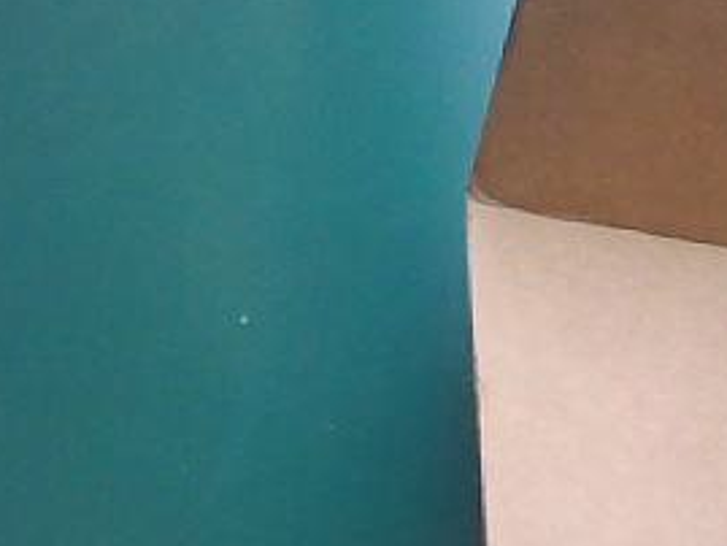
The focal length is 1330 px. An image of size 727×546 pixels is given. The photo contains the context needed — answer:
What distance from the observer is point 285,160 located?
0.537 m

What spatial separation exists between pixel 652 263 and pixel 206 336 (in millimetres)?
158

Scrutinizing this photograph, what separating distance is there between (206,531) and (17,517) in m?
0.063

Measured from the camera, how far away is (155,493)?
1.332ft

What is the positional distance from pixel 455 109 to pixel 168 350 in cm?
15.9

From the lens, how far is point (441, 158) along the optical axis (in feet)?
1.687

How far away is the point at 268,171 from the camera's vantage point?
0.533 meters

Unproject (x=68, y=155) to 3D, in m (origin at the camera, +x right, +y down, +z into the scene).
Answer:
(-0.124, -0.050, 0.578)

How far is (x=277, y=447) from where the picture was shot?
410mm

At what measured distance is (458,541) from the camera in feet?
1.192

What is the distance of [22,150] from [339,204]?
0.164 m

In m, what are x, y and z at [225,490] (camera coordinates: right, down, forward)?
(-0.041, 0.065, 0.400)

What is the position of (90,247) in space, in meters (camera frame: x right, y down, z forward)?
(-0.104, -0.010, 0.520)

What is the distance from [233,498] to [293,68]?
25.4cm

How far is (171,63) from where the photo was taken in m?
0.623

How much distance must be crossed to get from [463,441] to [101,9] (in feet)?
1.253

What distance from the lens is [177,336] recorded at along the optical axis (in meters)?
0.464

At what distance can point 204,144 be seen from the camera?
1.842 ft
